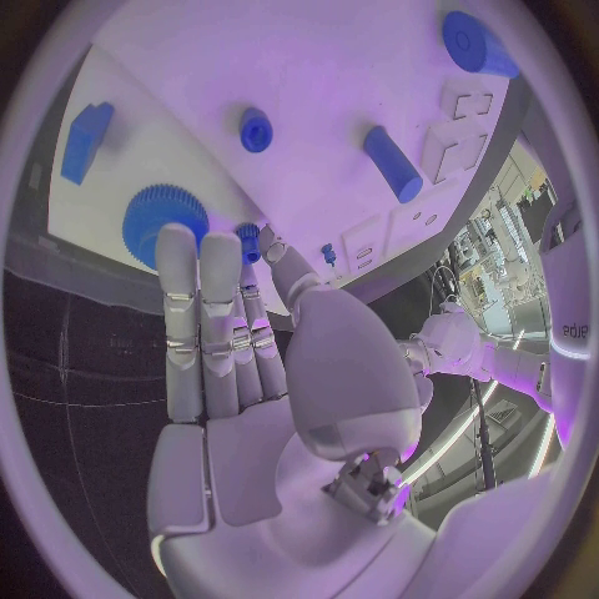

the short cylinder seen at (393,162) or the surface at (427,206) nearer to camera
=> I'd say the short cylinder seen at (393,162).
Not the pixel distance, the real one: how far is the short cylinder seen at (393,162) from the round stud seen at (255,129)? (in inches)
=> ~2.7 inches
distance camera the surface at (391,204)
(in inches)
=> 6.2 inches from the camera.
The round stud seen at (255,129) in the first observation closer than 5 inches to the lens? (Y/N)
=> Y
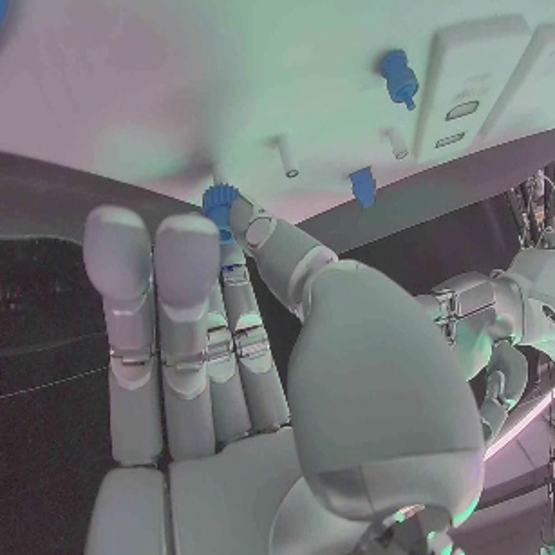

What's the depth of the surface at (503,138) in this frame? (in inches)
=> About 6.5 inches from the camera.
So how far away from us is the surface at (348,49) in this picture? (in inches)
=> It's 3.2 inches away.
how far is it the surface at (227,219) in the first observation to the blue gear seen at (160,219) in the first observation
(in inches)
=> I get 2.0 inches.
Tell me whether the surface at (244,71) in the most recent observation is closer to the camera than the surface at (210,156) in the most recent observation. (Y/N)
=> Y
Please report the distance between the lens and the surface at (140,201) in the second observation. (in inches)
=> The camera is 6.5 inches from the surface at (140,201) in the second observation.
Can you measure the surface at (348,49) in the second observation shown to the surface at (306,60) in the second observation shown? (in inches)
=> Roughly 0.7 inches.
